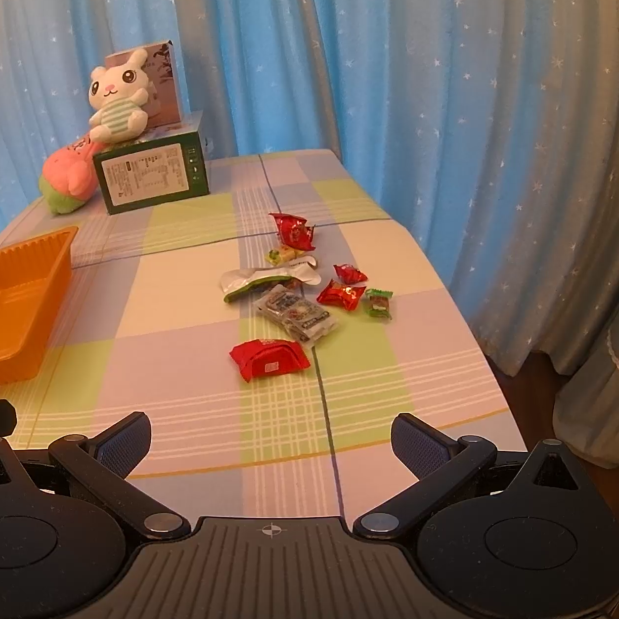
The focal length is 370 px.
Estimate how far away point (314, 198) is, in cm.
60.6
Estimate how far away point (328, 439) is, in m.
0.292
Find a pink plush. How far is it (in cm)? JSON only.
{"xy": [67, 182], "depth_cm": 63.1}
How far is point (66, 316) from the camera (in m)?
0.442
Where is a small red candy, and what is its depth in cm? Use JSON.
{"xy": [336, 294], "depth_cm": 39.5}
